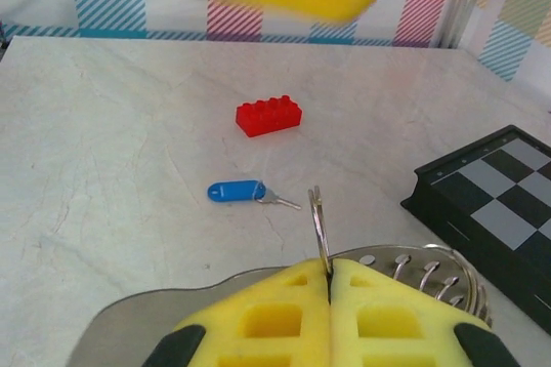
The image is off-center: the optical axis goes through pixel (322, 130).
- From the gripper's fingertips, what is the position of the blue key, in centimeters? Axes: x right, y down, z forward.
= (-7.3, 1.6, 24.4)
